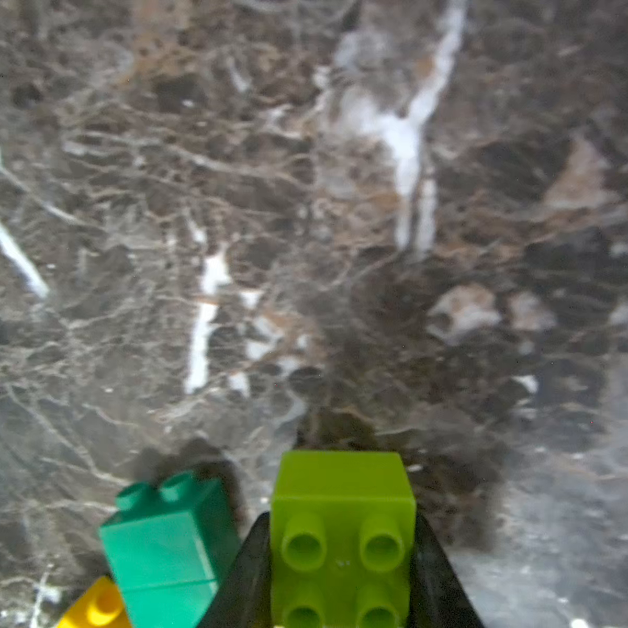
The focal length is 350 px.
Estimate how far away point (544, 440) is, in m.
0.089
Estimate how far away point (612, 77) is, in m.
0.075
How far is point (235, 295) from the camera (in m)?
0.098
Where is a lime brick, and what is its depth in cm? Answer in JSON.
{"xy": [343, 522], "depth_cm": 7.7}
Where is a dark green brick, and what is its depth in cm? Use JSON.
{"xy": [166, 538], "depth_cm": 9.5}
